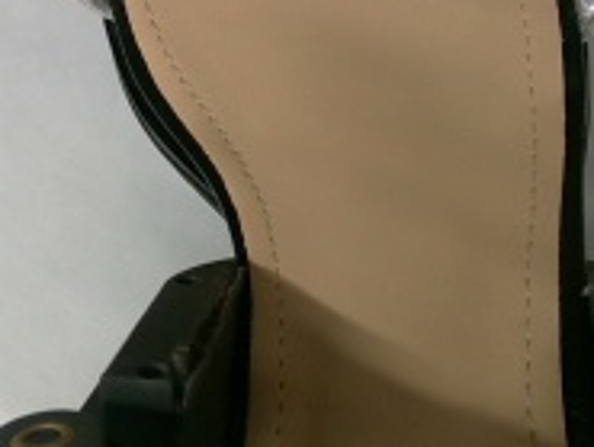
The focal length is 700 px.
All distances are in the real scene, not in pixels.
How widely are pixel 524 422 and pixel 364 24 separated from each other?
0.212 ft

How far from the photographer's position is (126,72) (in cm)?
12.6

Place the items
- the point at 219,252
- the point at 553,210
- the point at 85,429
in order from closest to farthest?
the point at 85,429 < the point at 553,210 < the point at 219,252

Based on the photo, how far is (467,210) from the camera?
0.093 metres

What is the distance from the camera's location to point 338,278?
93 millimetres

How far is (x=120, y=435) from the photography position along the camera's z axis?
0.230ft

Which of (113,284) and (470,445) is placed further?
(113,284)

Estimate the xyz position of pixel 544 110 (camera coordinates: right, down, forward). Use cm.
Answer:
(3.4, -1.5, 9.6)

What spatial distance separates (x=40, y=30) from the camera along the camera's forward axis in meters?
0.169

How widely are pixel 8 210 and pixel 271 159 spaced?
0.084m

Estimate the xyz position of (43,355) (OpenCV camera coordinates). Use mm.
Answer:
(-54, 28, 152)

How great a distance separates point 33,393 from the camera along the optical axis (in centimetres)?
15.1

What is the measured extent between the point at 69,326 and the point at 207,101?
0.219ft

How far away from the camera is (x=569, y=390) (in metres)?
0.083

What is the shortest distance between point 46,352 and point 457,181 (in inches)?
3.96

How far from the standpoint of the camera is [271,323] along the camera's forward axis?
93mm

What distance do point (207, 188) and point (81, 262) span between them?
2.15 inches

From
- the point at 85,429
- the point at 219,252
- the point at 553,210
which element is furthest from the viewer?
the point at 219,252

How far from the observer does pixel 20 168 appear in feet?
0.534

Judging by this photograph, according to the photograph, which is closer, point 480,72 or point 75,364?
point 480,72

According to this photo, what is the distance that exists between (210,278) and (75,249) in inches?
2.84

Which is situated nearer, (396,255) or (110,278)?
(396,255)

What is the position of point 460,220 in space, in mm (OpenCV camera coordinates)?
(22, 0, 93)
